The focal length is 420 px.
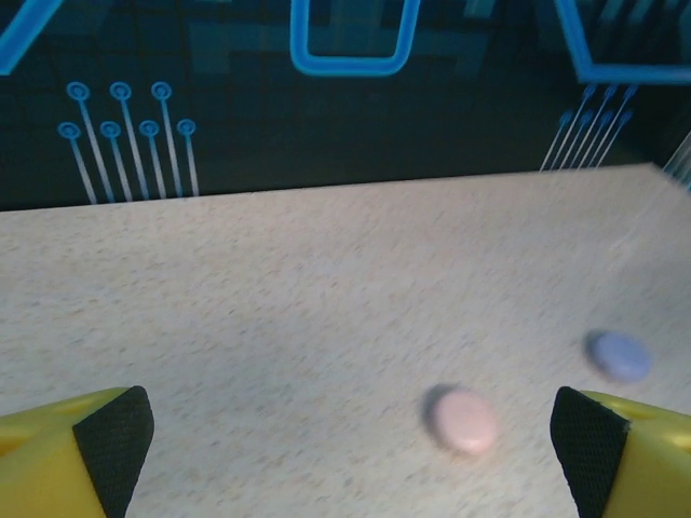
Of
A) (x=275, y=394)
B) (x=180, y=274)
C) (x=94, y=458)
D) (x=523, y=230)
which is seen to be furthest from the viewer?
(x=523, y=230)

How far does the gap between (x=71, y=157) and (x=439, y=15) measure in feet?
1.357

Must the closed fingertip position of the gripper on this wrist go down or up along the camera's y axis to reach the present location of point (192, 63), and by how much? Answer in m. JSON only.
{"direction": "up", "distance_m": 0.225}

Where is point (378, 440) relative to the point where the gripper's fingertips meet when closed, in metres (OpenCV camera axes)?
(0.023, 0.101, 0.218)

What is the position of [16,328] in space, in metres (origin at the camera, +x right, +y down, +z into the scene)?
(-0.271, 0.058, 0.343)

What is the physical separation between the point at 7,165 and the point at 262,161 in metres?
0.257

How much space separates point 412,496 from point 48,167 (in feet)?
1.520

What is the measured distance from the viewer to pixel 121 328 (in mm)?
355

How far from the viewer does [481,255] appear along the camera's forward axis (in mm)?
479

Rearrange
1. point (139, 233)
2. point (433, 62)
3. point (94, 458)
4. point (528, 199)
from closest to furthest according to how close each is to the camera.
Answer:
point (94, 458) → point (139, 233) → point (433, 62) → point (528, 199)

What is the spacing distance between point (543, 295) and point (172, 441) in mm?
375

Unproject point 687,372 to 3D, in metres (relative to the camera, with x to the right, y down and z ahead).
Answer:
(0.320, 0.107, 0.390)

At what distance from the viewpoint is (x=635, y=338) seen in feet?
1.359

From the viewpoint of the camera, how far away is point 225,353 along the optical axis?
0.349m

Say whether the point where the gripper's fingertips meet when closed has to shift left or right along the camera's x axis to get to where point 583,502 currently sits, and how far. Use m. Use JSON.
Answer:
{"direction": "right", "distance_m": 0.046}

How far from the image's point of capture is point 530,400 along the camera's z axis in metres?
0.349

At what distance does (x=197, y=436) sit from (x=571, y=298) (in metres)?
0.386

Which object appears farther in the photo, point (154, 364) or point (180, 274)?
point (180, 274)

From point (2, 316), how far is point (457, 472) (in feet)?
1.268

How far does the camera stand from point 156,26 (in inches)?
14.86

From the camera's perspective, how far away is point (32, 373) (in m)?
0.317

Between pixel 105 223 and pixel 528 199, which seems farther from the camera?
pixel 528 199

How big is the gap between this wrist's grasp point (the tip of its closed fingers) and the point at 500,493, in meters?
0.262

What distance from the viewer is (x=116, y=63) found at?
1.272 feet

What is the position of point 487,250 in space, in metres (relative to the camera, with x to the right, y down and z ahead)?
(0.165, -0.009, 0.487)

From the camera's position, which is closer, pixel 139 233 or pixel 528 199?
pixel 139 233

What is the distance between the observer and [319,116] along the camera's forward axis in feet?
1.573
